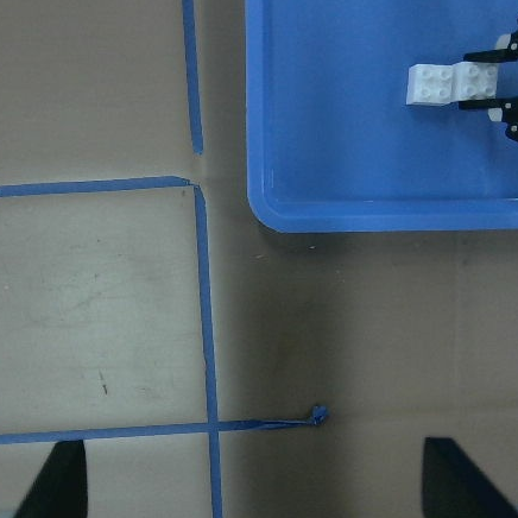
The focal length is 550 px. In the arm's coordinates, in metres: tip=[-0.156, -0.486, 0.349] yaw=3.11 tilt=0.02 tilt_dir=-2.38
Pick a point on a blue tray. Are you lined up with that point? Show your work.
Blue tray: pixel (345, 158)
Going straight down, the gripper lands at: (224, 271)
Gap right in the image: about 0.112 m
Gap up in the image: about 0.103 m
Image right, in the arm's axes = (cos(yaw), sin(yaw)) = (cos(3.11), sin(3.11)) = (-1.000, 0.032)
Image up, in the arm's axes = (-sin(yaw), cos(yaw)) = (-0.032, -1.000)
Move = gap right * image right + gap up * image up = 0.112 * (-1.000, 0.032) + 0.103 * (-0.032, -1.000) = (-0.115, -0.099) m
Goal = tip + move = (-0.156, -0.486) + (-0.115, -0.099) = (-0.271, -0.585) m
Distance to move = sqrt((-0.115)^2 + (-0.099)^2) = 0.152 m
Lined up (within 0.02 m)? 0.152 >= 0.02, so no
